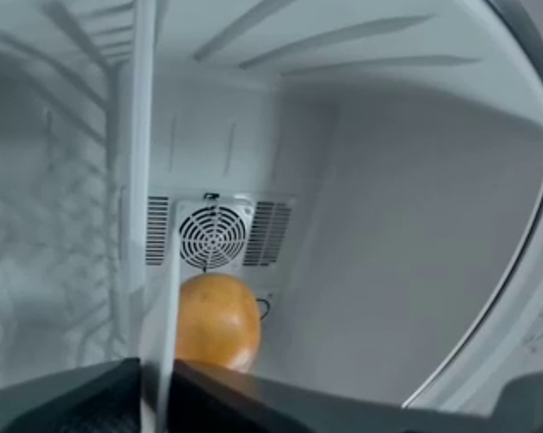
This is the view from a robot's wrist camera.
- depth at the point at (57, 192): 7.7in.
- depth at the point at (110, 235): 9.5in.
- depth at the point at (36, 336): 9.0in.
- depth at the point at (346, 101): 11.5in.
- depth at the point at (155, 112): 8.6in.
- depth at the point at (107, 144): 8.1in.
